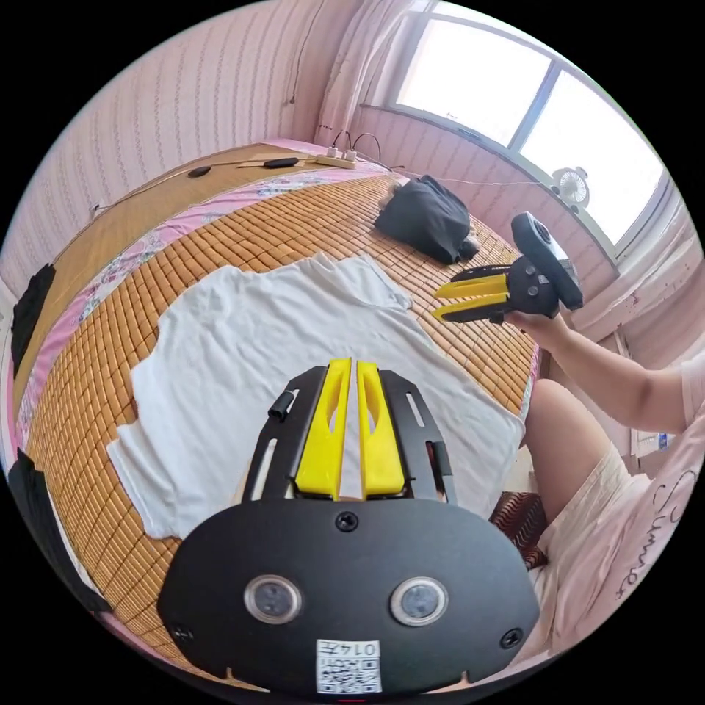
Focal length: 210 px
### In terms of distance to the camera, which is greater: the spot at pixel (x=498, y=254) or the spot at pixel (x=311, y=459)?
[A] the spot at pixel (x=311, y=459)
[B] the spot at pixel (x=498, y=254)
B

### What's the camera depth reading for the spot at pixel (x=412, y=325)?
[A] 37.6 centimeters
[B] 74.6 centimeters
A

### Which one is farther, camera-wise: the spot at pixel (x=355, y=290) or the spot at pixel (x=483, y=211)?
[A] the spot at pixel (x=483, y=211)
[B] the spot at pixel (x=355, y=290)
A

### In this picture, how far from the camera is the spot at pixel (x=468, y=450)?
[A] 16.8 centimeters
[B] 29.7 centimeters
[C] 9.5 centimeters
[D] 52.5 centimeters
B

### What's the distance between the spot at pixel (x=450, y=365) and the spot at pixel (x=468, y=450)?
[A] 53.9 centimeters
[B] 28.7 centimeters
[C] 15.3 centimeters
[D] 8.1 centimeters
C

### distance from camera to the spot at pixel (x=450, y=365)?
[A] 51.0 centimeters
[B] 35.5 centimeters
B

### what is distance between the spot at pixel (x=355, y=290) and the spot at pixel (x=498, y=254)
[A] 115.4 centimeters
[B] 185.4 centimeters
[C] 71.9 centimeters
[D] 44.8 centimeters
C

